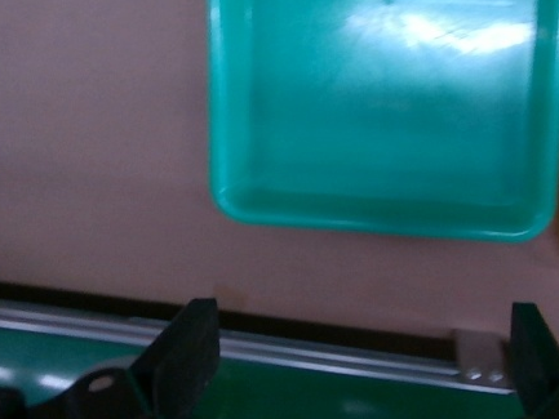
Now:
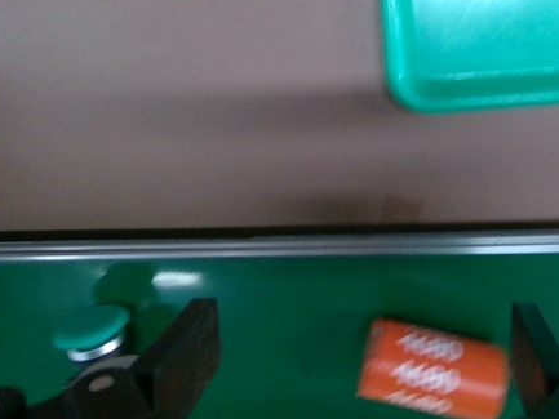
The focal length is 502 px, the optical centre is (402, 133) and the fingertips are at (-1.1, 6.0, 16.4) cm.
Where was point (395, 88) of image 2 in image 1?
[217, 196]
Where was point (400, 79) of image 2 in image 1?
[222, 191]
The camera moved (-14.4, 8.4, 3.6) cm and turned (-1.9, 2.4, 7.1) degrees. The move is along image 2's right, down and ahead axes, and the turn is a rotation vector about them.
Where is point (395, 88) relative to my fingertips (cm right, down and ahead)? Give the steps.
Match in image 1: (217, 196)
Lens distortion: small
With the camera's turn undone = (217, 196) rotated by (1.9, -2.4, -7.1) degrees = (202, 204)
Shift in x = 202 - 395 = -193 px
Pixels from centre = 202 - 402 = -200 px
Depth = (focal length * move right - pixels from centre * move ahead) / shift = (502 * (-14.4) - (-200) * 3.6) / (-193) = (-7228.8 - (-720)) / (-193) = -6508.8 / (-193) = 33.7 cm
Right of the camera = (x - centre x) * depth / focal length = (395 - 402) * 33.7 / 502 = -0.5 cm
Down from the camera = (y - centre y) * depth / focal length = (88 - 133) * 33.7 / 502 = -3.0 cm
Offset = (right, down, depth) - fingertips = (-0.5, -3.0, 33.7) - (-1.1, 6.0, 16.4) = (0.6, -9.0, 17.3) cm
Between the fingers? no
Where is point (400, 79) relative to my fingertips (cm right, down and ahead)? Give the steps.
Match in image 1: (222, 191)
Lens distortion: small
With the camera's turn undone = (222, 191) rotated by (1.9, -2.4, -7.1) degrees = (206, 198)
Shift in x = 206 - 400 = -194 px
Pixels from centre = 206 - 402 = -196 px
Depth = (focal length * move right - pixels from centre * move ahead) / shift = (502 * (-14.4) - (-196) * 3.6) / (-194) = (-7228.8 - (-705.6)) / (-194) = -6523.2 / (-194) = 33.6 cm
Right of the camera = (x - centre x) * depth / focal length = (400 - 402) * 33.6 / 502 = -0.1 cm
Down from the camera = (y - centre y) * depth / focal length = (79 - 133) * 33.6 / 502 = -3.6 cm
Offset = (right, down, depth) - fingertips = (-0.1, -3.6, 33.6) - (-1.1, 6.0, 16.4) = (1.0, -9.6, 17.2) cm
Between the fingers? no
